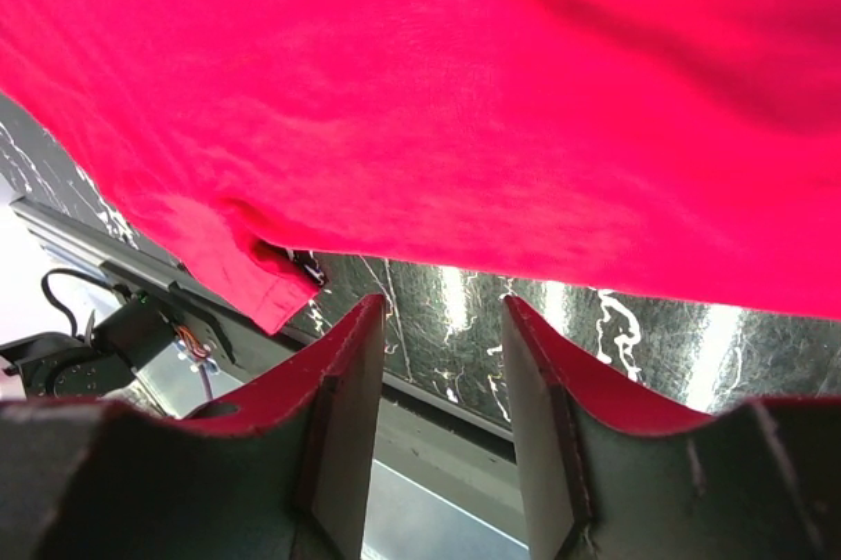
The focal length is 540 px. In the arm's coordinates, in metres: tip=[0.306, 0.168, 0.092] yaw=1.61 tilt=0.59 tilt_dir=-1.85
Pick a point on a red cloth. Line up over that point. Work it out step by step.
Red cloth: pixel (603, 90)
Going straight down, the gripper lands at: (552, 174)
Offset right in the picture ≈ 0.012 m
Offset up in the picture ≈ 0.035 m
Picture right, in the arm's axes = (cos(yaw), sin(yaw)) = (cos(1.61), sin(1.61)) = (-0.039, 0.999)
Picture up, in the arm's axes = (-sin(yaw), cos(yaw)) = (-0.999, -0.039)
Move = offset right × picture right + offset up × picture up = 0.012 × (-0.039, 0.999) + 0.035 × (-0.999, -0.039) = (-0.035, 0.011) m
Target = tip + move = (0.306, 0.168) + (-0.035, 0.011) = (0.271, 0.179) m
Distance to move = √((-0.035)² + 0.011²) = 0.037 m
Lined up to begin with (within 0.02 m)? 0.037 ≥ 0.02, so no
